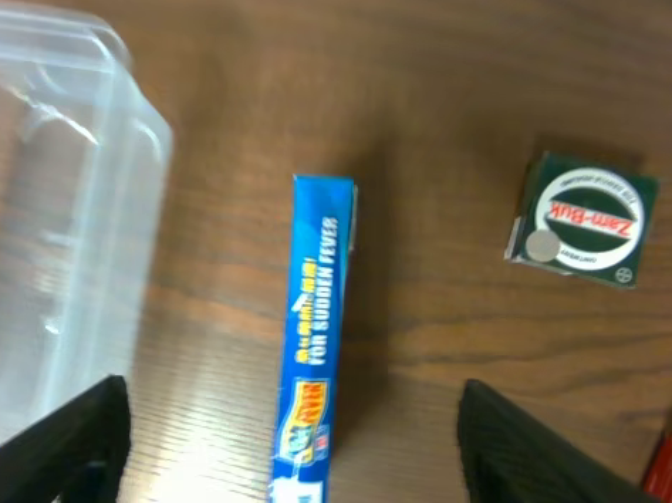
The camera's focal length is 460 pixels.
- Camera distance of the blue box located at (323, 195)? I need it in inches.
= 7.3
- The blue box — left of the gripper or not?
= No.
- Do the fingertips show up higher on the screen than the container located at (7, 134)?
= No.
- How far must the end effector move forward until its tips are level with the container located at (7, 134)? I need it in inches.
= 9.6
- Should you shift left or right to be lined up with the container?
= left
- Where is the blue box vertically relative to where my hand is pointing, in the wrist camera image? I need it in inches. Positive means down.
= -0.5
